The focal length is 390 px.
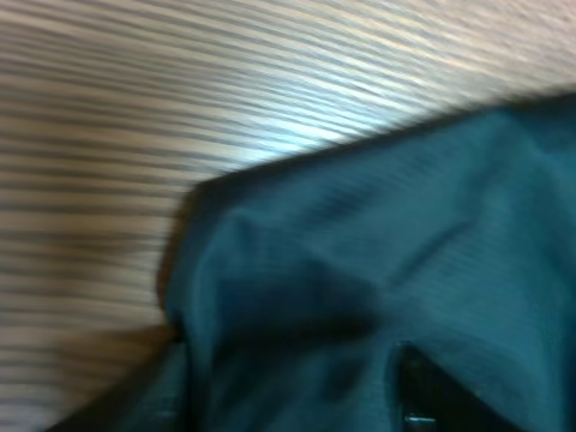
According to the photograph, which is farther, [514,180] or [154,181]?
[514,180]

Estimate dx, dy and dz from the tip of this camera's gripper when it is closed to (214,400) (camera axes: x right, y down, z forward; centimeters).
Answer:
(-2.0, 1.4, 0.6)

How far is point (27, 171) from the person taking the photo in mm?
92

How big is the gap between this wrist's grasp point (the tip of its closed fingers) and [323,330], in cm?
1.5

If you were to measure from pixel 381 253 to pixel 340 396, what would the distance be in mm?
42

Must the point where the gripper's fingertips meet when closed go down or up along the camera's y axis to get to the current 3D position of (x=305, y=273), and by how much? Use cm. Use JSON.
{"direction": "up", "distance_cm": 1.9}

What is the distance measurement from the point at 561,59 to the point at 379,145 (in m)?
0.076

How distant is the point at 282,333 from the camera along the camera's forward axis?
0.344 feet

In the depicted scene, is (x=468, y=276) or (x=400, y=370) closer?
(x=400, y=370)

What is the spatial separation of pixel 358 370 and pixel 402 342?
0.016m

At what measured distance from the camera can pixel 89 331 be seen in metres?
0.097

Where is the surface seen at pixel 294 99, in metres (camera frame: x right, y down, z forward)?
(0.002, -0.032, 0.107)

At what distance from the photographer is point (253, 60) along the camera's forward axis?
0.104 m

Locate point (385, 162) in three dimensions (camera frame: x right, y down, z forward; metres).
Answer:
(0.027, -0.015, 0.108)

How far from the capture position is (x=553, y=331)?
0.434ft

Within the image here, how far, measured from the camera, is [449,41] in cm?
11.7

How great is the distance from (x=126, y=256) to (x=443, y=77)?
4.09 inches

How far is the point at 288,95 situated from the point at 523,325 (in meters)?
0.107

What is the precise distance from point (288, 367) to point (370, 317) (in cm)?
2.7

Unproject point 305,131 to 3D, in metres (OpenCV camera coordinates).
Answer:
(0.005, -0.023, 0.108)

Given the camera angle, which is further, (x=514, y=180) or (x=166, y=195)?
(x=514, y=180)

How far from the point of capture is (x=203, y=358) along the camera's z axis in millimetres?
98

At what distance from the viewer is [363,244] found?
0.355ft

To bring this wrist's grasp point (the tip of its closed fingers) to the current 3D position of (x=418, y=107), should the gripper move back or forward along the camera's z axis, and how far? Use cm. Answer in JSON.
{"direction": "forward", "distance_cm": 1.8}

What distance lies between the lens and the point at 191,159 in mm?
101
